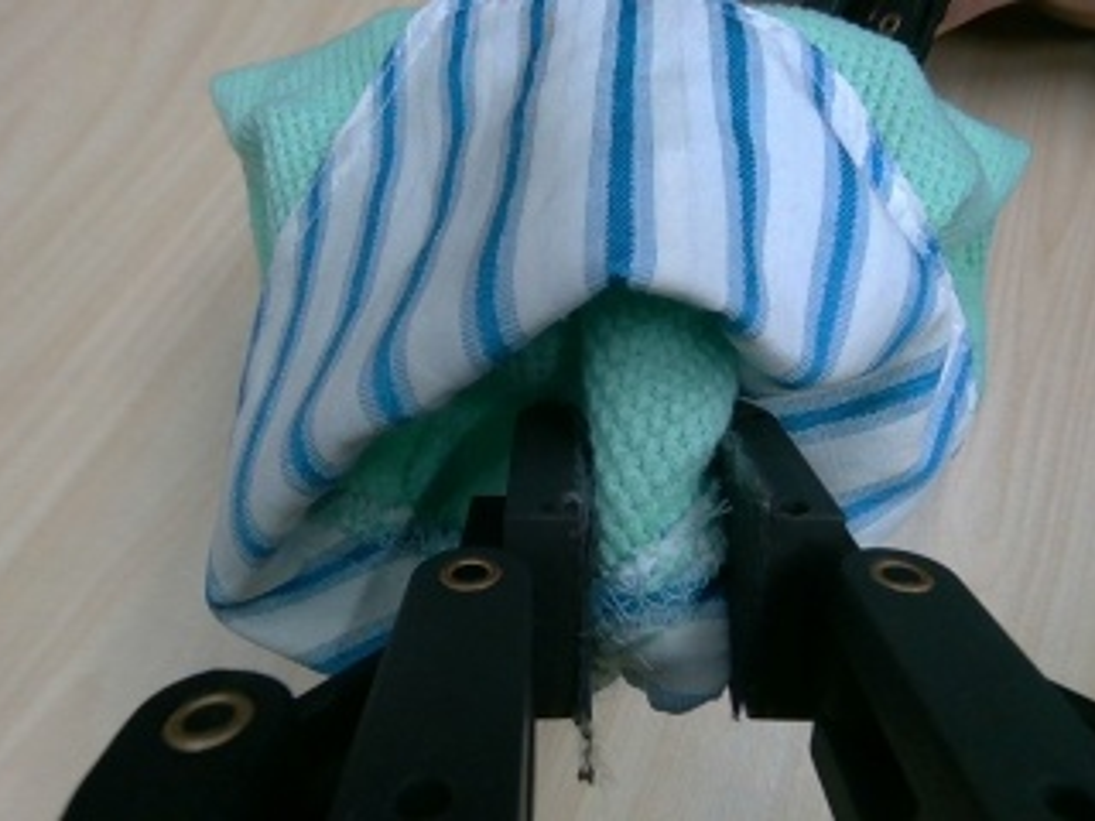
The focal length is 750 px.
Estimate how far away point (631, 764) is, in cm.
17.0
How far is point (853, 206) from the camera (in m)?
0.083
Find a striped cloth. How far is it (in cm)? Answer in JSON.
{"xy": [621, 189], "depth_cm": 7.4}
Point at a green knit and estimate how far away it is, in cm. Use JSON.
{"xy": [651, 463], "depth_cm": 8.8}
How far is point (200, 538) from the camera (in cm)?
17.9
